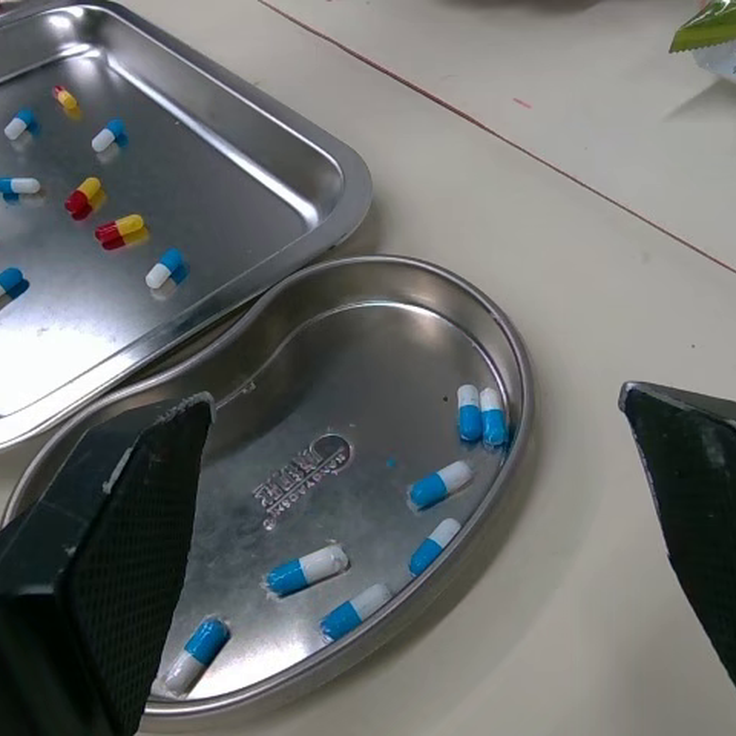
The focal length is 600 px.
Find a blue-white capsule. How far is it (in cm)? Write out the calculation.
Location: (448, 528)
Endpoints: (410, 571), (455, 519)
Span in the image = √((455 − 410)² + (571 − 519)²) = 69 px
Physical span ≈ 2.0 cm
Depth = focal length × physical span / span in the image = 600 × 2.0 / 69 = 17.4 cm
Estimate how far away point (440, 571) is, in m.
0.16
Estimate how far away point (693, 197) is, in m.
0.27
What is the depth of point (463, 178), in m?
0.28
